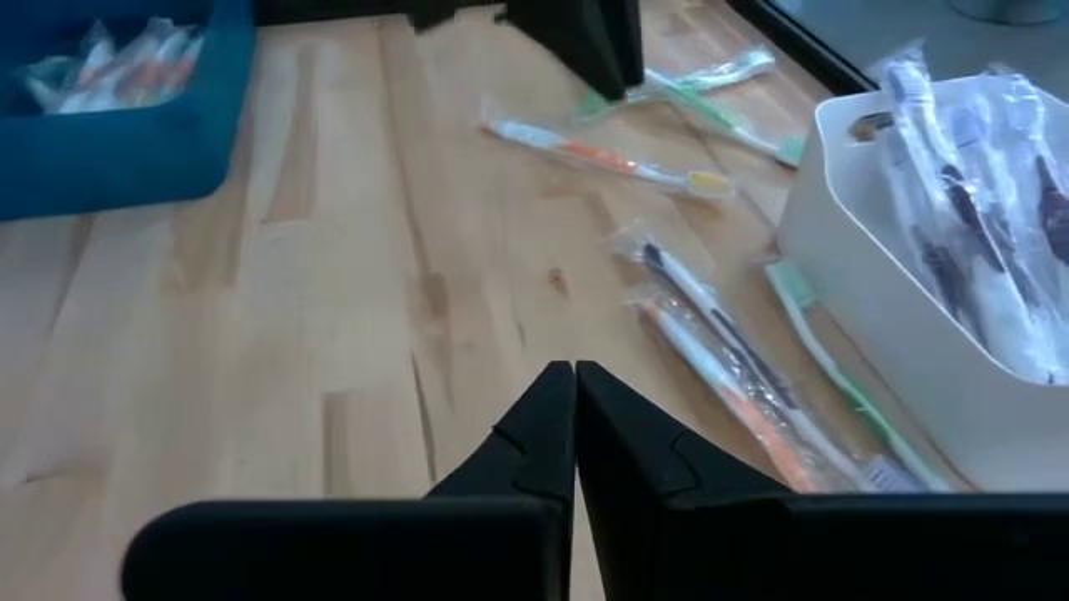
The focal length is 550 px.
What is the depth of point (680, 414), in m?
0.248
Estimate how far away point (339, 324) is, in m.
0.279
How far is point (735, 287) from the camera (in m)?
0.298
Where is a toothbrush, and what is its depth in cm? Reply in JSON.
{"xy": [699, 184], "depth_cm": 35.4}
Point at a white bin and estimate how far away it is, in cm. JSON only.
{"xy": [993, 416], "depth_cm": 20.8}
